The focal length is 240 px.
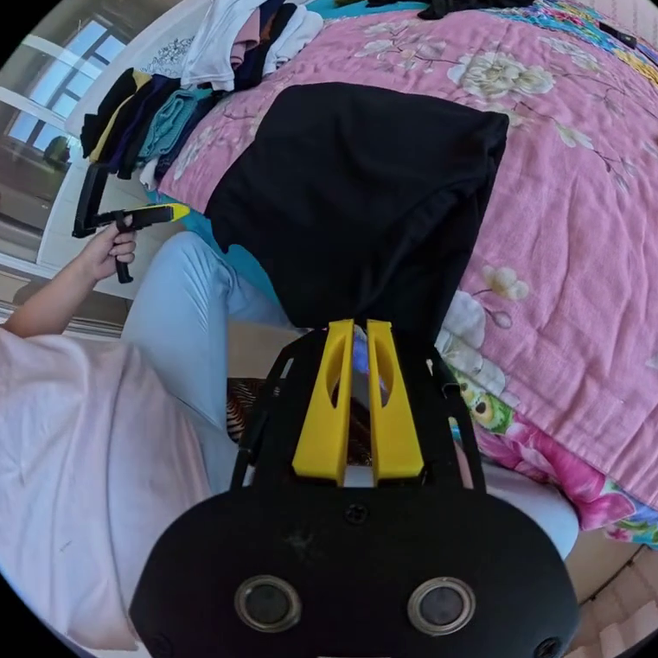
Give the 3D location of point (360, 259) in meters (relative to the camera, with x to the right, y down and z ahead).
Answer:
(0.029, -0.065, 0.220)

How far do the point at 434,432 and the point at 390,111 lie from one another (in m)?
0.298

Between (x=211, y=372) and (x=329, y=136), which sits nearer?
(x=329, y=136)

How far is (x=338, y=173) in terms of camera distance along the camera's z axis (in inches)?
9.02

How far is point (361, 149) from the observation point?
8.34 inches

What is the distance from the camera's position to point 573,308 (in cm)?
12.6

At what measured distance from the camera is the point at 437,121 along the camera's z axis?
173mm

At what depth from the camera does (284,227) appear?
27.5cm

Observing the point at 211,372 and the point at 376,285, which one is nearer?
the point at 376,285

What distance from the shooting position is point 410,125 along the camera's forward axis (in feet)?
0.608

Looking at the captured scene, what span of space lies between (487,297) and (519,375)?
0.070m

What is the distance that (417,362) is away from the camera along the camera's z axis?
0.088 metres

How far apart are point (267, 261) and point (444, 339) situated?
0.231 m

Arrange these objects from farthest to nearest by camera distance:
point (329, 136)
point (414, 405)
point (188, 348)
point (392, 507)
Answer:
1. point (188, 348)
2. point (329, 136)
3. point (414, 405)
4. point (392, 507)

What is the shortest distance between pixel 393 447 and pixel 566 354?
17.9cm

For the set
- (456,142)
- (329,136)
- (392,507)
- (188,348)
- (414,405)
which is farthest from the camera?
(188,348)

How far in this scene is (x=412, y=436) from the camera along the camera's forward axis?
0.064 m

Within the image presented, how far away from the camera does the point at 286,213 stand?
27.0 centimetres

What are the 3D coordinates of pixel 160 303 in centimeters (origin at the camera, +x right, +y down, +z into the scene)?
(-27.6, -4.0, 34.2)

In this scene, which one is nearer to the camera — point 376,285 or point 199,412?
point 376,285

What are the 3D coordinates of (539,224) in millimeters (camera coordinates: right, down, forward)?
(179, -90, 143)

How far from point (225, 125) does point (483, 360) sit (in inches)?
25.27

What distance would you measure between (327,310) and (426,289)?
105 mm
